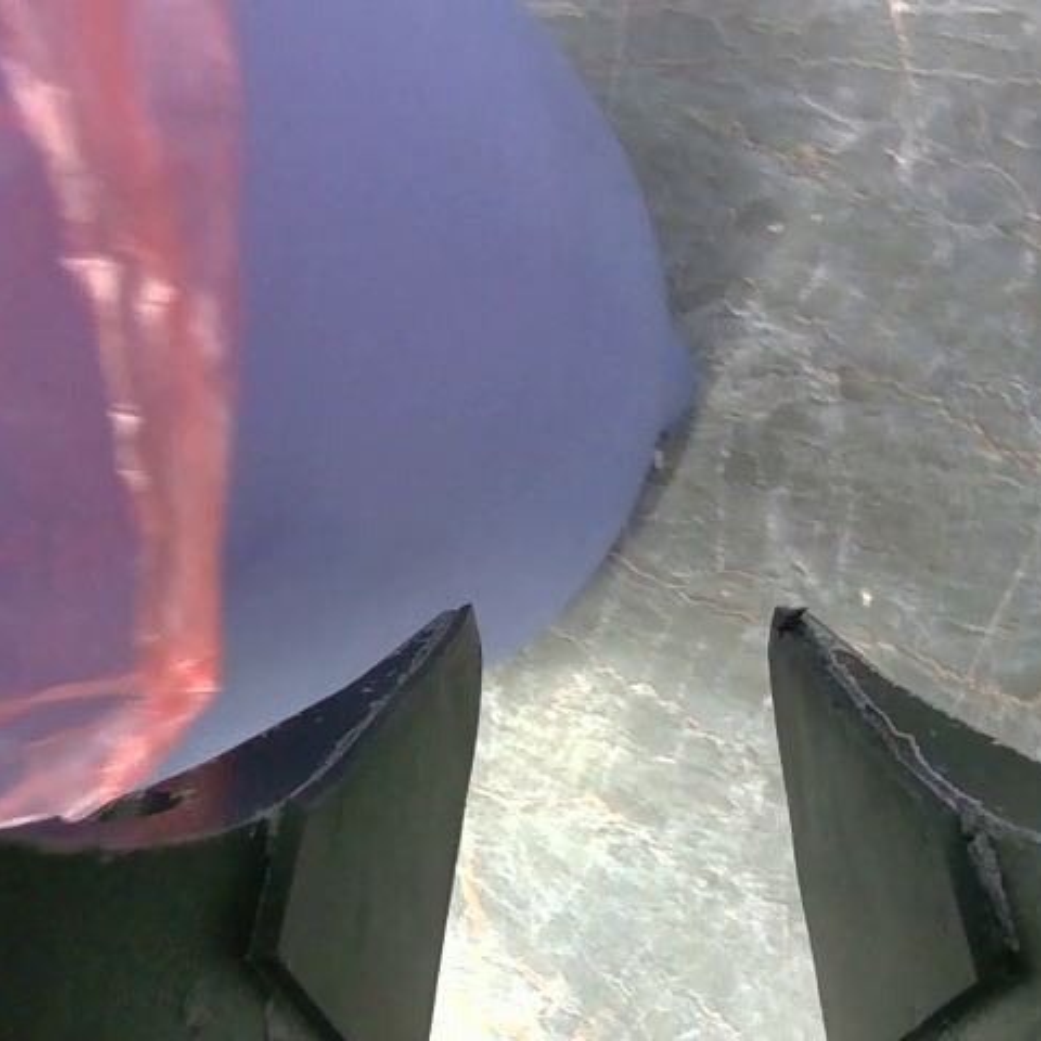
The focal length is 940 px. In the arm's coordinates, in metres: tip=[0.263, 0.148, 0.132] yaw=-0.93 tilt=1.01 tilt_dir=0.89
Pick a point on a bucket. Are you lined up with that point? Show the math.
Bucket: at (413, 326)
Where the gripper would land if lowered straight down: (785, 616)
Error right in the image ≈ -0.028 m
Error up in the image ≈ 0.047 m
Image right, in the arm's axes = (cos(yaw), sin(yaw)) = (cos(-0.93), sin(-0.93)) = (0.598, -0.802)
Image up, in the arm's axes = (-sin(yaw), cos(yaw)) = (0.802, 0.598)
Move = error right × image right + error up × image up = -0.028 × (0.598, -0.802) + 0.047 × (0.802, 0.598) = (0.021, 0.051) m
New position = tip + move = (0.263, 0.148) + (0.021, 0.051) = (0.284, 0.199) m
Length of the move = √(0.021² + 0.051²) = 0.055 m
Lined up (within 0.02 m)? 0.055 ≥ 0.02, so no
